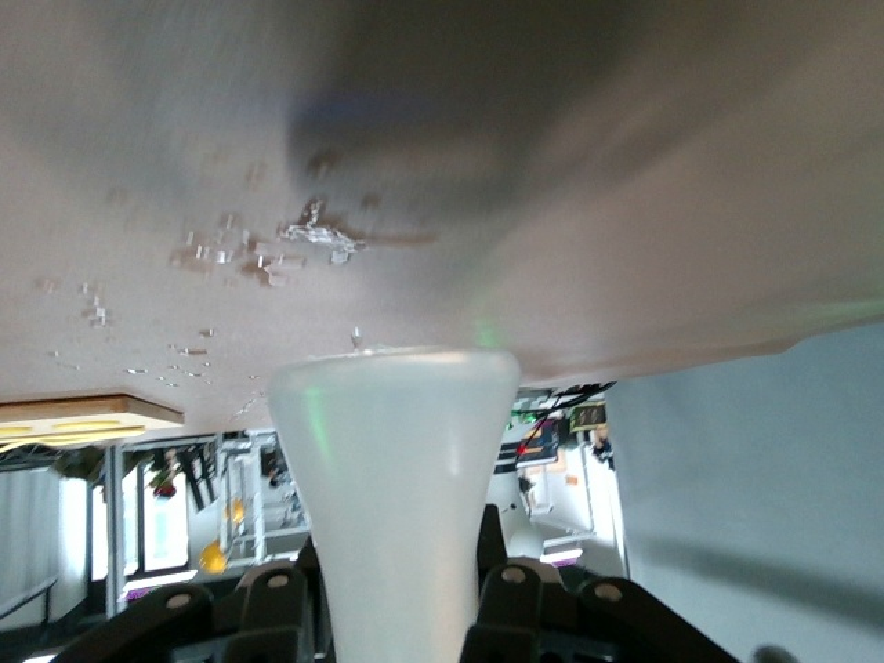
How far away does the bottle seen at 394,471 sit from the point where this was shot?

5 inches.

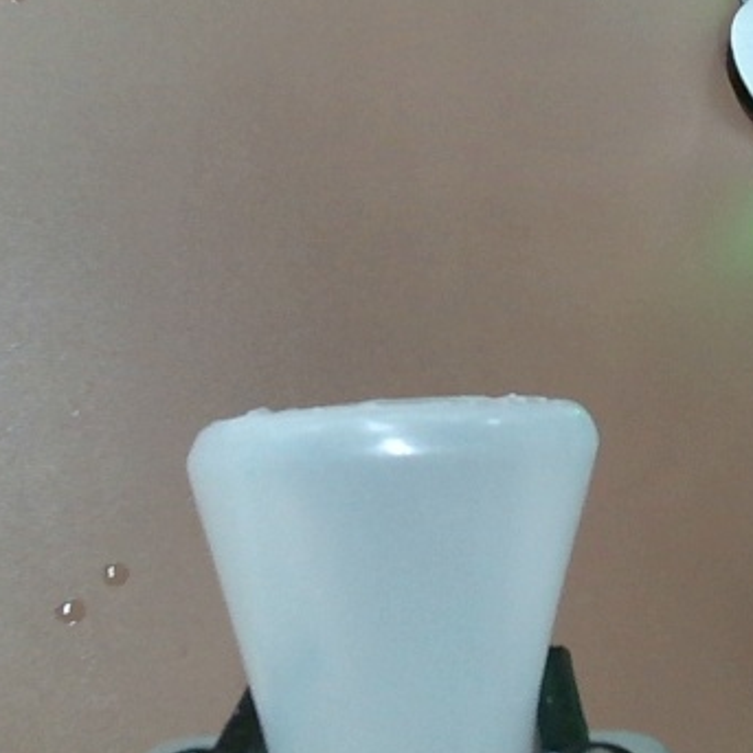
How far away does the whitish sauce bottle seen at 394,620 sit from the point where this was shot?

5 inches.

